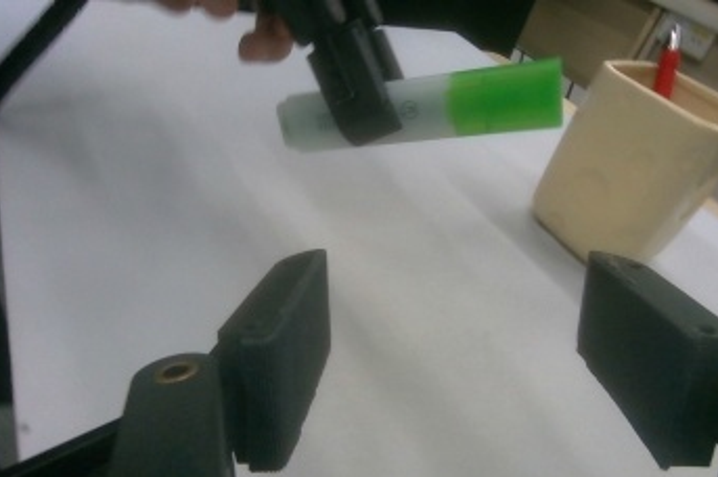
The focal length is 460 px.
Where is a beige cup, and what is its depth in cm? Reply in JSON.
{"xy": [649, 149], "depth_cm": 24.7}
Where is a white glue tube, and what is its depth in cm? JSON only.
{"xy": [501, 99], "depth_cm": 16.5}
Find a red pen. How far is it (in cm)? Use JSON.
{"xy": [668, 63], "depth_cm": 28.8}
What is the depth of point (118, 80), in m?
0.307
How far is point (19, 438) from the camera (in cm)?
14.4
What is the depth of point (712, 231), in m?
0.402
